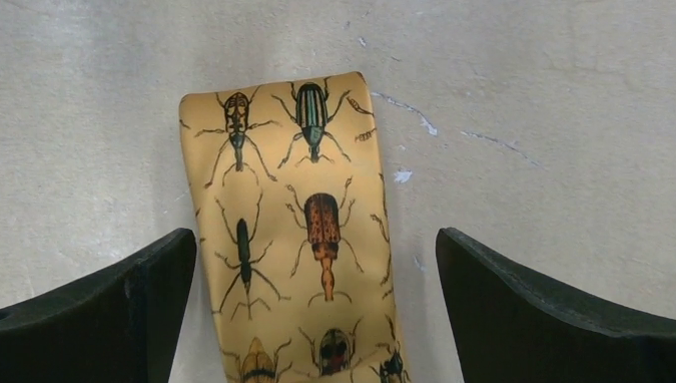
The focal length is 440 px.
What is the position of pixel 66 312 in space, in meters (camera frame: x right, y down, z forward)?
(-0.048, 0.022, 0.075)

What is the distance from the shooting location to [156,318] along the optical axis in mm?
112

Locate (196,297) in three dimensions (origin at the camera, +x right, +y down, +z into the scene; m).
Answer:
(-0.054, 0.040, 0.164)

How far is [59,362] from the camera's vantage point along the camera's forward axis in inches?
2.74

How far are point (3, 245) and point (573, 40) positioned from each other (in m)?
0.231

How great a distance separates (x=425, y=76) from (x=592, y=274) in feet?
0.372

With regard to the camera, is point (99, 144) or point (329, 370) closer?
point (329, 370)

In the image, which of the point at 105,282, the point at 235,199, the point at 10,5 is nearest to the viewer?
the point at 105,282

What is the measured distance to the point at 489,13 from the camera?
0.171 meters

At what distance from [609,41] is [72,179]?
216 millimetres

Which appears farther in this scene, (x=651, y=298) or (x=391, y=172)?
(x=651, y=298)

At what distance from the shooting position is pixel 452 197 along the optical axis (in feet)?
0.580

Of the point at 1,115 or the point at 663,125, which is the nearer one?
the point at 1,115

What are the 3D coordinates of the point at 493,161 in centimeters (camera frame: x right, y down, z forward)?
(6.2, -1.2, 17.8)

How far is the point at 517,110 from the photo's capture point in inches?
6.98

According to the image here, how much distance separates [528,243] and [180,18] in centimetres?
16.2

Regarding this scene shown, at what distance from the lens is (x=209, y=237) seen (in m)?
0.113

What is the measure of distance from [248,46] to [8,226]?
10.8 centimetres

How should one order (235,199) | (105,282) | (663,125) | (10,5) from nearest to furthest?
(105,282), (235,199), (10,5), (663,125)

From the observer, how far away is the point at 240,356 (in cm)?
11.7

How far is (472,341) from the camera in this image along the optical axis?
0.383 feet

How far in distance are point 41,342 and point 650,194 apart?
0.223 metres

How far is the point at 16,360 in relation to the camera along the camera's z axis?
0.060m
